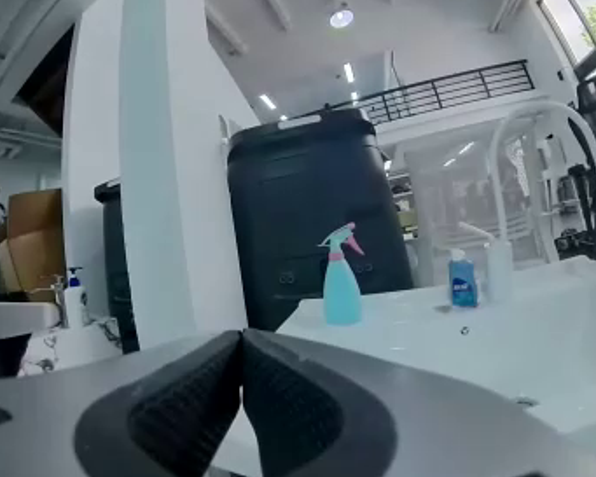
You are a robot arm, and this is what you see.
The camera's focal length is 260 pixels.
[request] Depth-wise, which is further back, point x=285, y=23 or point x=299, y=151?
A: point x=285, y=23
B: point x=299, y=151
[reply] A: point x=285, y=23
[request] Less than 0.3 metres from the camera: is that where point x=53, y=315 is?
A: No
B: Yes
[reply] B: Yes
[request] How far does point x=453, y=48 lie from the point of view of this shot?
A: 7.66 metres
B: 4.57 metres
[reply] B: 4.57 metres
